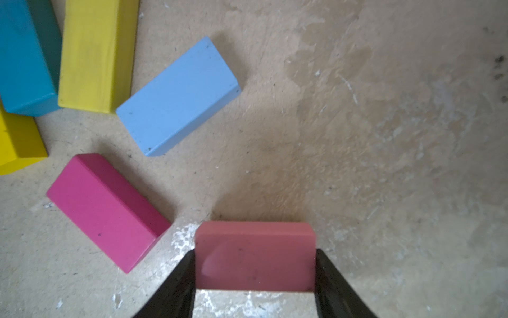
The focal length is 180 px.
Query: Does the long yellow block at (101, 22) lie on the left-hand or right-hand side of the gripper?
Result: left
Query: Does the light blue block at (194, 87) lie on the left-hand or right-hand side of the gripper?
Result: left
Query: Does the pink block at (90, 191) lie on the left-hand or right-hand side of the gripper?
Result: left
Query: On the wrist camera, does the arm need to shift up or down to be pointed dead at the long yellow block at (101, 22)?
Result: up
Query: Would moving the gripper 1 inch in its pointing direction leave it still before the long yellow block at (101, 22)? Yes or no?
Result: yes
Query: What's the distance to the pink block at (90, 191) from the camera position?
Result: approximately 3.8 inches
